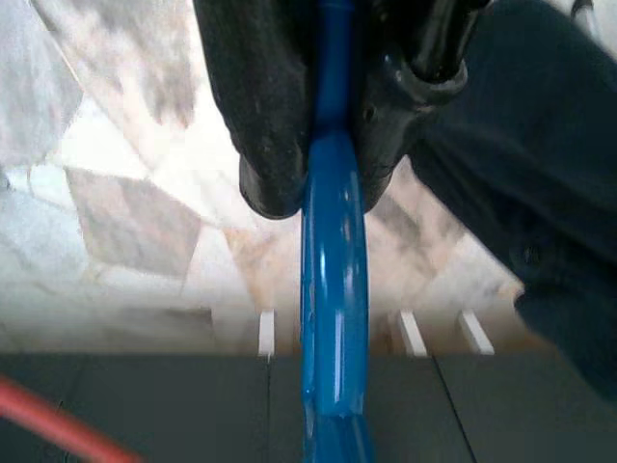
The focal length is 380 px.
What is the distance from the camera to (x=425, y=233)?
37.73 inches

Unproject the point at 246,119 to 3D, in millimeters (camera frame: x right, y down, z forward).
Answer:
(-10, -19, 61)

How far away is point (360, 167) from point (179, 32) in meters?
0.700

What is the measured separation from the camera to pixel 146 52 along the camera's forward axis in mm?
659

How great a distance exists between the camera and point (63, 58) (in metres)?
0.657

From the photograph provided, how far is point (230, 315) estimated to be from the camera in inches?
43.09

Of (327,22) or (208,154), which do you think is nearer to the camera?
(327,22)

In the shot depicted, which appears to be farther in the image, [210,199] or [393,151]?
[210,199]

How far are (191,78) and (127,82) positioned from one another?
4.52 inches

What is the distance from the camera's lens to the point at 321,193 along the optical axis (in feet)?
0.205

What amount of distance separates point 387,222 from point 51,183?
74.9cm

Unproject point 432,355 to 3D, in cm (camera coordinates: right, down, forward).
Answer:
(28.6, 27.0, 87.6)

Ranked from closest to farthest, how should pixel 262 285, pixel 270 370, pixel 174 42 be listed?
1. pixel 174 42
2. pixel 270 370
3. pixel 262 285

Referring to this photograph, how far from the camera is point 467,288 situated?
109.1 centimetres

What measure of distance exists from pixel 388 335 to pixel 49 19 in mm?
1085

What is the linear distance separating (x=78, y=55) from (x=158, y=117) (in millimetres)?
157

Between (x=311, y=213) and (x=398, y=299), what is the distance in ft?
3.551

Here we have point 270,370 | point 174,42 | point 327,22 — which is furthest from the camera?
point 270,370

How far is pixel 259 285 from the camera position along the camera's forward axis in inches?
40.50

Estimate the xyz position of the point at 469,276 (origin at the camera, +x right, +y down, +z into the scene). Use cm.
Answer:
(45.1, 10.7, 106.1)

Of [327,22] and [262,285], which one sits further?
[262,285]

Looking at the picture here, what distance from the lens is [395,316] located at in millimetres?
1138

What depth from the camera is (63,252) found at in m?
0.910
